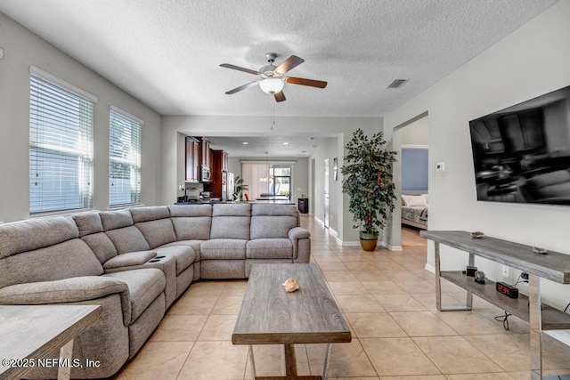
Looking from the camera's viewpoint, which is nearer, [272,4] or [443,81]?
[272,4]

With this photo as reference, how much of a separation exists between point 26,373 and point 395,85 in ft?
14.1

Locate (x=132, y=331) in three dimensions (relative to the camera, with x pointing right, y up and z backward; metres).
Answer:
(-1.08, -1.00, -1.79)

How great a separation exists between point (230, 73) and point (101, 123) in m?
1.81

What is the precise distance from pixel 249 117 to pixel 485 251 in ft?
14.3

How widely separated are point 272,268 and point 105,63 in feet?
10.1

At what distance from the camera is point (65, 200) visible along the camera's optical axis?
9.14 feet

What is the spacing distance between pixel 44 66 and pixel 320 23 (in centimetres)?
270

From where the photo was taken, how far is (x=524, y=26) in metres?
2.25

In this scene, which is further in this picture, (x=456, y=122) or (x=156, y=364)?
(x=456, y=122)

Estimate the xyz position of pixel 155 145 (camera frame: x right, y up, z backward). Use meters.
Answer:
(-2.48, 0.85, -4.87)

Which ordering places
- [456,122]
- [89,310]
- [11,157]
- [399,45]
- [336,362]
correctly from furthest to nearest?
1. [456,122]
2. [399,45]
3. [11,157]
4. [336,362]
5. [89,310]

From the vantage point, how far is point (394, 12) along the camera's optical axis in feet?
6.95

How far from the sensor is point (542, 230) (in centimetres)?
207

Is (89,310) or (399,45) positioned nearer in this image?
(89,310)

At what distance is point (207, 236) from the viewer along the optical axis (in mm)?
3797

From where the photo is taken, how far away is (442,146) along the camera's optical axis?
3379mm

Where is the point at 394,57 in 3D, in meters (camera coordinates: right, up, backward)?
(1.23, 1.49, -2.86)

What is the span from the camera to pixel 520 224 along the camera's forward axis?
7.45 feet

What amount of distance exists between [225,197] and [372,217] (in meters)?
5.21

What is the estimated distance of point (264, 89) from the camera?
279cm

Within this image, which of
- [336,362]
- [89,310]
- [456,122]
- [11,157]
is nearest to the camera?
[89,310]

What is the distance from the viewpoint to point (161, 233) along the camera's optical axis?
11.3ft
